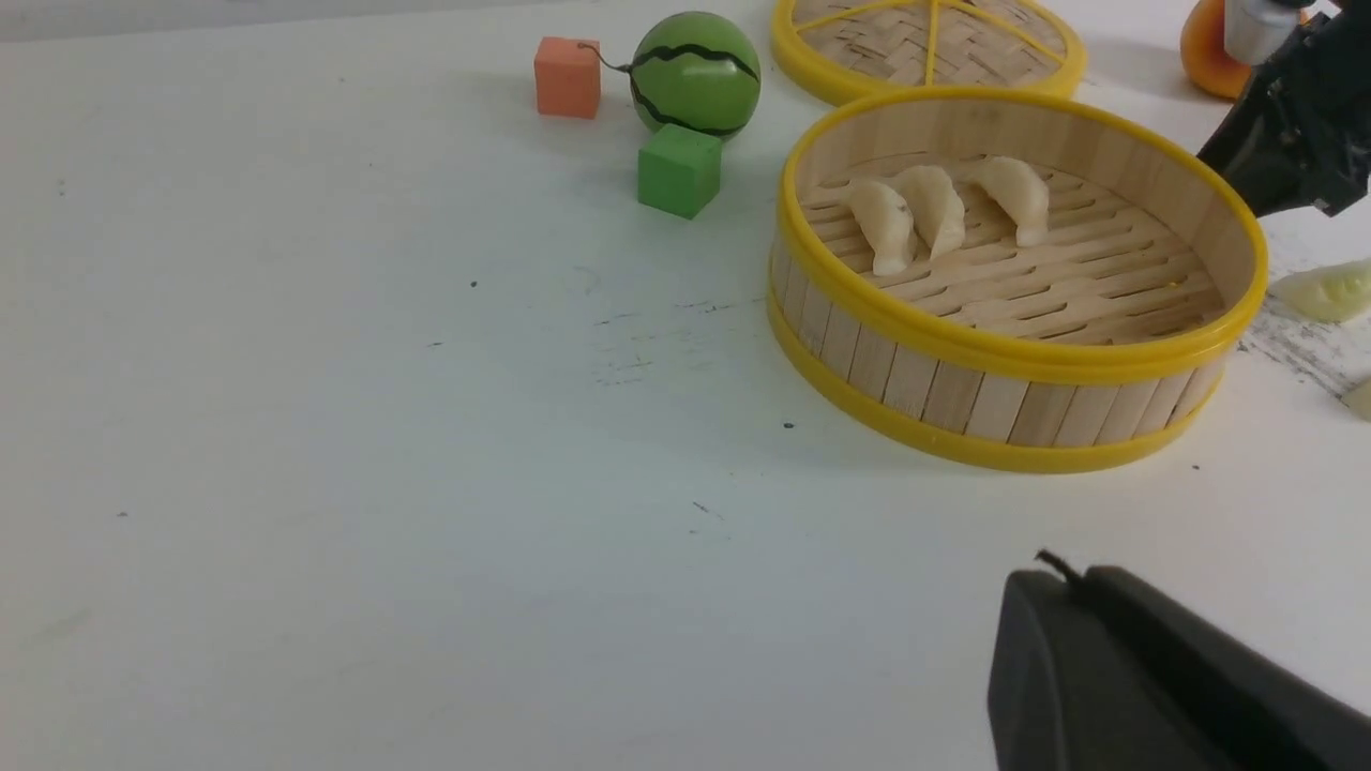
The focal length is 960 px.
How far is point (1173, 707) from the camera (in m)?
0.09
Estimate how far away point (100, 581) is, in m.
0.35
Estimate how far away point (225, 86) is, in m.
0.62
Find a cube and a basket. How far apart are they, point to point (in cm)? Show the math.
Cube: at (682, 153), depth ≈ 52.2 cm
Basket: at (1025, 360), depth ≈ 37.1 cm
Difference in the image plane ≈ 17.7 cm
Depth difference = 52.2 - 37.1 = 15.1 cm
Total distance = √(difference in the image plane² + depth difference²) = √(17.7² + 15.1²) = 23.3 cm
